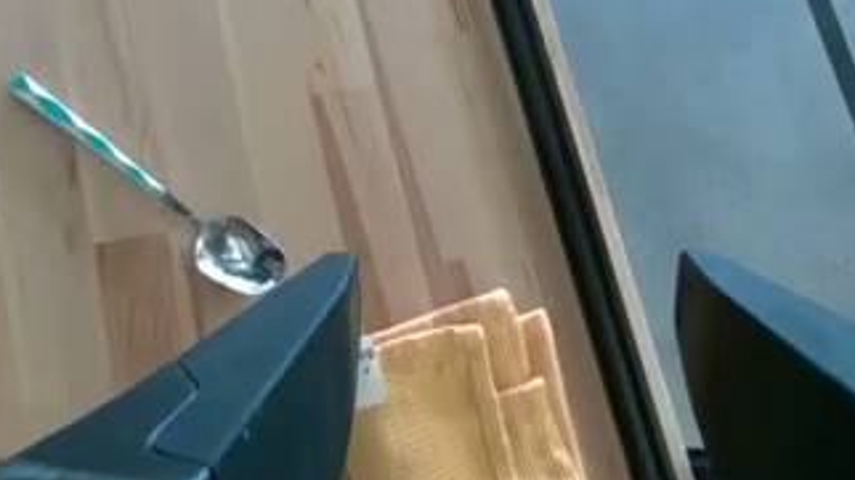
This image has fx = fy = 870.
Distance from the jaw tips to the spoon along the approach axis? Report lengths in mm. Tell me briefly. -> Around 329 mm to go.
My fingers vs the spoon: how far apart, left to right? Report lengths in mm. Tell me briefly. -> Maybe 130 mm to the left.
